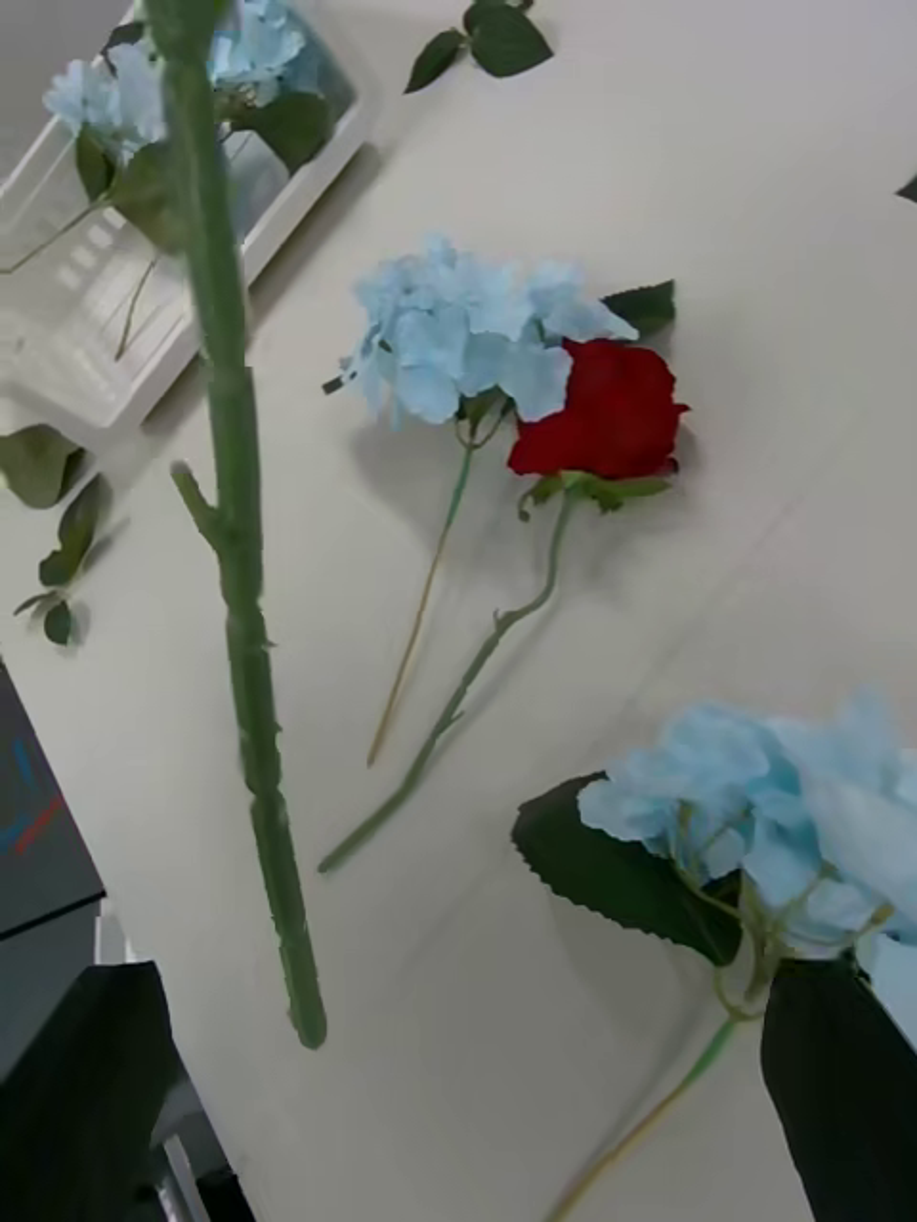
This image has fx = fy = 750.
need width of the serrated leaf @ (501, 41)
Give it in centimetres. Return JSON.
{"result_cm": 4.8}
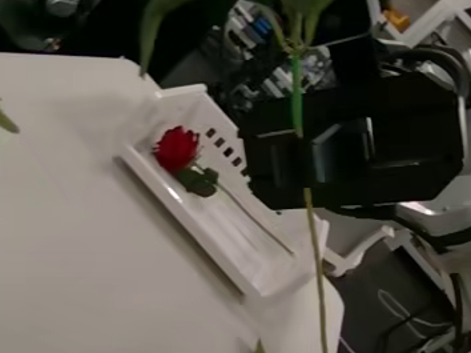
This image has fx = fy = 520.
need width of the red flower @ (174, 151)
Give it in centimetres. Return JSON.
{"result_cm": 6.5}
